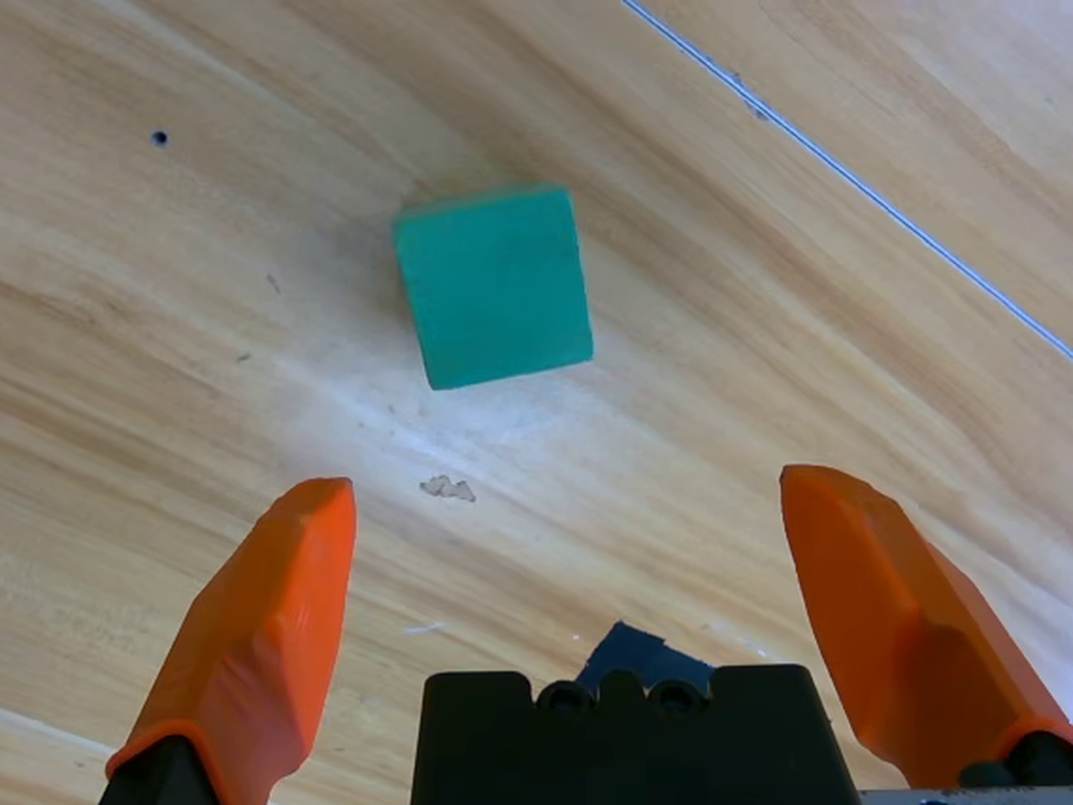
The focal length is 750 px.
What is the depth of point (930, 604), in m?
0.101
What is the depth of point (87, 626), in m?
0.237
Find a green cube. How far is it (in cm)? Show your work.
Location: (493, 285)
Edges: (477, 194), (514, 375)
Apparent span = √((514 − 477)² + (375 − 194)²) = 185 px
Real span ≈ 4.1 cm
Depth = focal length × real span ÷ apparent span = 750 × 4.1 ÷ 185 = 16.6 cm
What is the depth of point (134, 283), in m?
0.197
